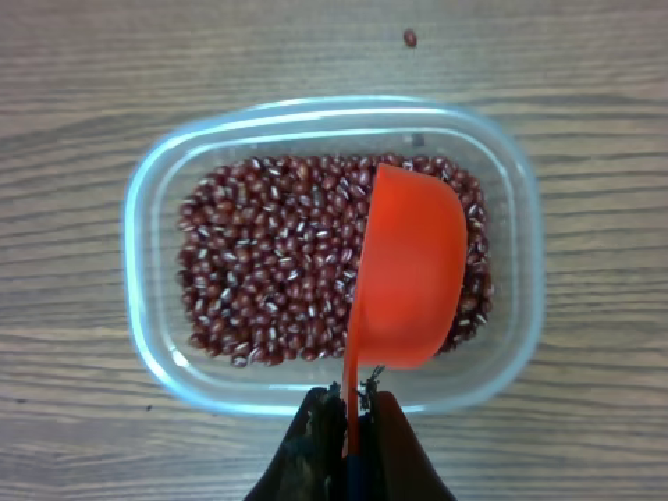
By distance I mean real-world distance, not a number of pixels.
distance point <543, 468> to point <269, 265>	17.8 cm
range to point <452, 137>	17.0 cm
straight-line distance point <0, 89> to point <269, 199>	18.7 cm
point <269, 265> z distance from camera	19.9 cm
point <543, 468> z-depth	23.0 cm
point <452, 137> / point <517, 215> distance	3.8 cm
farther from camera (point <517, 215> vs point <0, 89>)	Point <0, 89>
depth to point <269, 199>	19.7 cm
